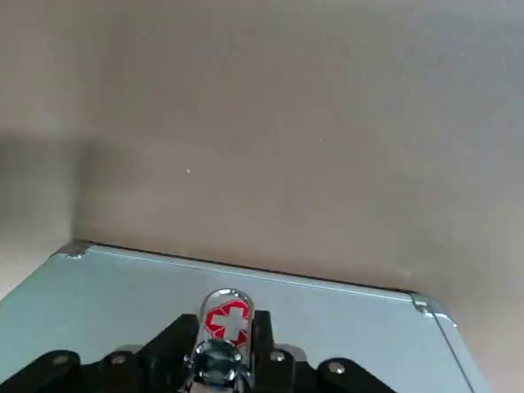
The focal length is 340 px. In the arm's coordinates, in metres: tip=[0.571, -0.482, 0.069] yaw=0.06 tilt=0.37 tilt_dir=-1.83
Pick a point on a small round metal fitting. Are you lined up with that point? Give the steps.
Small round metal fitting: pixel (218, 361)
Going straight down, the gripper lands at: (224, 328)
Offset right in the image ~ 0.004 m
Offset up in the image ~ 0.009 m (measured parallel to the ground, though from here the point appears below the landing spot)
Image right, in the arm's axes = (cos(yaw), sin(yaw)) = (cos(0.06), sin(0.06)) = (0.998, 0.060)
Image up, in the arm's axes = (-sin(yaw), cos(yaw)) = (-0.060, 0.998)
Move = offset right * image right + offset up * image up = 0.004 * (0.998, 0.060) + 0.009 * (-0.060, 0.998) = (0.003, 0.009) m
Target = tip + move = (0.571, -0.482) + (0.003, 0.009) = (0.574, -0.473) m
Length of the move = sqrt(0.003**2 + 0.009**2) = 0.009 m
Lined up (within 0.02 m)? 0.009 < 0.02, so yes
